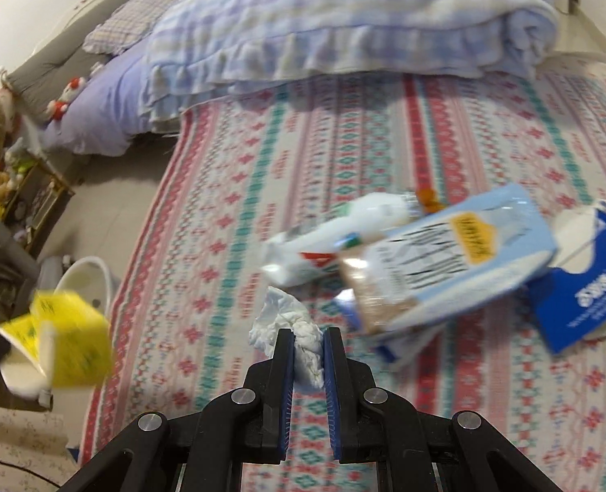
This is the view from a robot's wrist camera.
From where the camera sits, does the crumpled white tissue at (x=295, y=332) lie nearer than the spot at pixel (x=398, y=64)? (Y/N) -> Y
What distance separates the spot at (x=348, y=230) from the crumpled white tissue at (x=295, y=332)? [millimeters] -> The direct distance between the spot at (x=348, y=230) and the crumpled white tissue at (x=295, y=332) works out to 71 mm.
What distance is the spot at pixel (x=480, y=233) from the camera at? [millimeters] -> The spot at pixel (x=480, y=233) lies at roughly 110 mm from the camera.
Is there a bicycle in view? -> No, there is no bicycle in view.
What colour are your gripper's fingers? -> My gripper's fingers are black.
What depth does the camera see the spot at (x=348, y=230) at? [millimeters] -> The depth of the spot at (x=348, y=230) is 154 mm.
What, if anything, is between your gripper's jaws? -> A crumpled white tissue is between my gripper's jaws.
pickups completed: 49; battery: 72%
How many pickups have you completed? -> I have completed 49 pickups.
